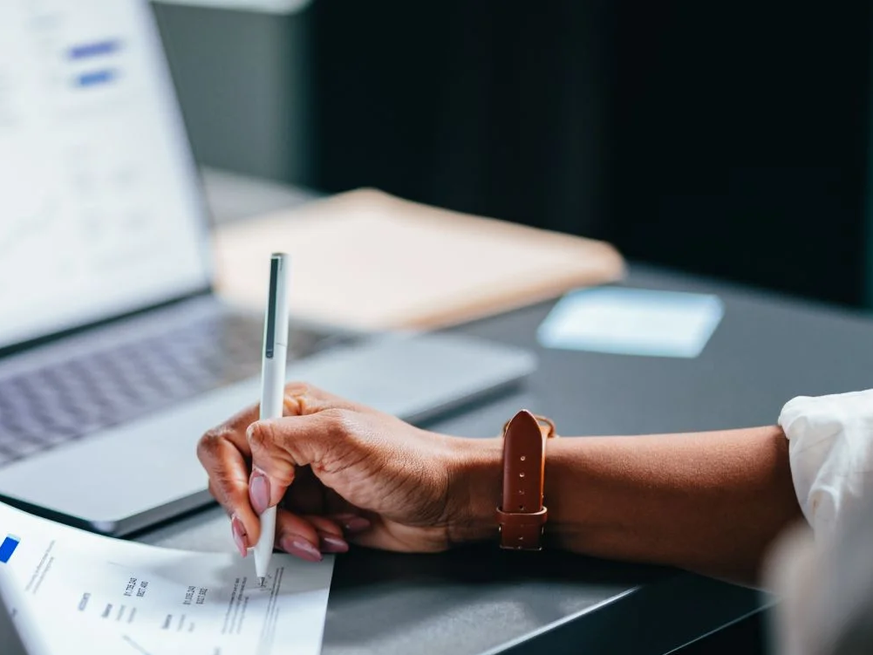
Estimate the true distance between the blue sticky note at pixel (x=633, y=323) and the laptop keyboard at pixel (x=106, y=387). A rough figure will do.
0.34 m
Estimate the true distance between the white pen at pixel (x=272, y=385) and the tan folder at pixel (x=403, y=261). A rough figure will do.
0.51 m
Estimate the true distance between point (x=412, y=475) and point (x=164, y=171). A rough figure will do.
0.39 m
Estimate the true distance between point (x=499, y=501) and point (x=259, y=593). A rough figure will do.
0.13 m
whats closer to the camera the white pen or the blue sticky note
The white pen
